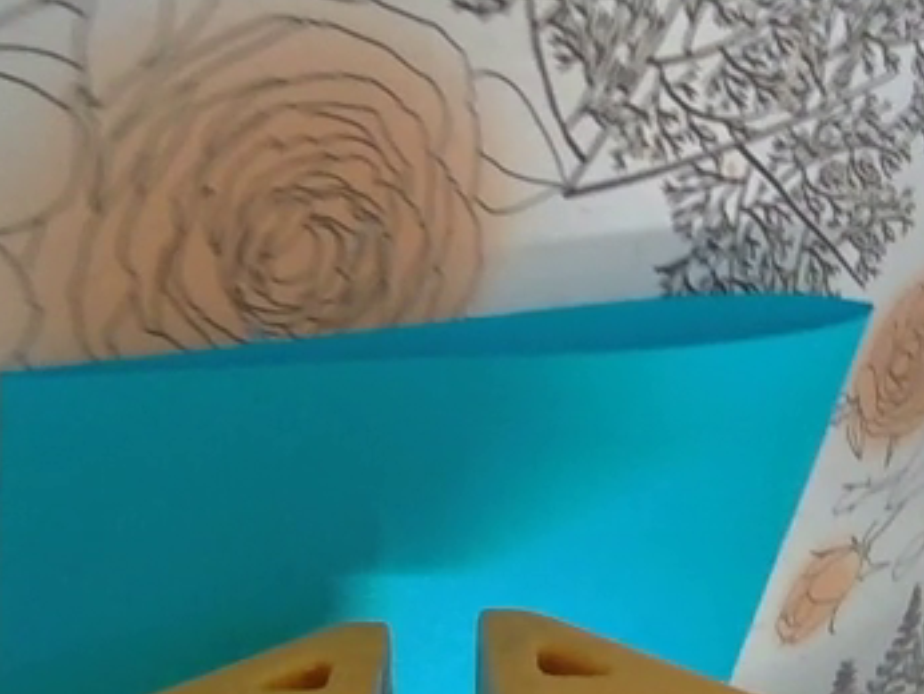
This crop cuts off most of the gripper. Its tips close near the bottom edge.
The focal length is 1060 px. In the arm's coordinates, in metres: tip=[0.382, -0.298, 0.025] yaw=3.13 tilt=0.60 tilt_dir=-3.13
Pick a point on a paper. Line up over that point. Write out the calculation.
Paper: at (594, 468)
Going straight down, the gripper lands at: (383, 611)
Offset right in the picture ≈ 0.025 m
Offset up in the picture ≈ 0.008 m
Picture right, in the arm's axes = (cos(yaw), sin(yaw)) = (cos(3.13), sin(3.13)) = (-1.000, 0.012)
Picture up, in the arm's axes = (-sin(yaw), cos(yaw)) = (-0.012, -1.000)
Move = offset right · picture right + offset up · picture up = 0.025 · (-1.000, 0.012) + 0.008 · (-0.012, -1.000) = (-0.025, -0.008) m
New position = tip + move = (0.382, -0.298) + (-0.025, -0.008) = (0.357, -0.306) m
Distance to move = √((-0.025)² + (-0.008)²) = 0.026 m
Lined up already (within 0.02 m)? 0.026 ≥ 0.02, so no
